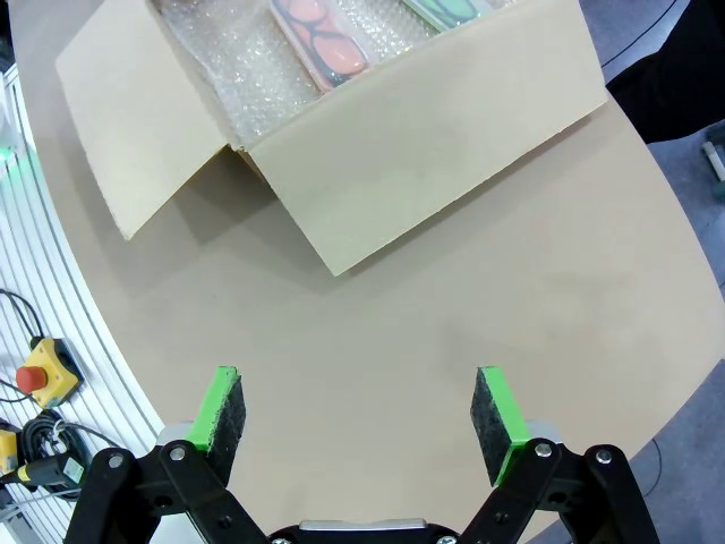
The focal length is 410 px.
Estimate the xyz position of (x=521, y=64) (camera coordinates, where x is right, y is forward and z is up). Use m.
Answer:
(0.138, 0.305, 0.189)

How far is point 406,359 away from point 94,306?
0.467 metres

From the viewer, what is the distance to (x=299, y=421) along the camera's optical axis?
365 millimetres

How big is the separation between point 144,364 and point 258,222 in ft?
0.610

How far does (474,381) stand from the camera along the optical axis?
0.365 metres

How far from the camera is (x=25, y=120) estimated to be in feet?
1.696

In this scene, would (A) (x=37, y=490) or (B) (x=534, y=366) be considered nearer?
(B) (x=534, y=366)

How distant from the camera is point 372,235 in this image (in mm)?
334

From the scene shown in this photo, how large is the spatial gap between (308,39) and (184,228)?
234mm

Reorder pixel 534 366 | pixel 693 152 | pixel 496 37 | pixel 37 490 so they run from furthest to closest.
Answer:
pixel 693 152
pixel 37 490
pixel 534 366
pixel 496 37

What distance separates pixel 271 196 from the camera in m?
0.374

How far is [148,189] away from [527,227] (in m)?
0.337

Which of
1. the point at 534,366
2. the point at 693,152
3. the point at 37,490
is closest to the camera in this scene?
the point at 534,366

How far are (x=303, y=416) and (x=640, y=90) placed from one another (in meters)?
0.956

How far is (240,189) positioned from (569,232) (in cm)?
32.4

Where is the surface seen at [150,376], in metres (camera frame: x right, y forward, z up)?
(-0.215, 0.367, -0.098)

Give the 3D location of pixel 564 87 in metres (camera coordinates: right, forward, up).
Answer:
(0.191, 0.326, 0.182)

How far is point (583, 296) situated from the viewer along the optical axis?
367 mm

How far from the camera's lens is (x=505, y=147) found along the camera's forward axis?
1.102 ft

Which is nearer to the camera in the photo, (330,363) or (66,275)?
(330,363)

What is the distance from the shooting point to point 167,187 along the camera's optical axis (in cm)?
28.1

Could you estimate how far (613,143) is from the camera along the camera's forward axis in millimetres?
373

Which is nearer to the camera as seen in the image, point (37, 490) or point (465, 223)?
point (465, 223)
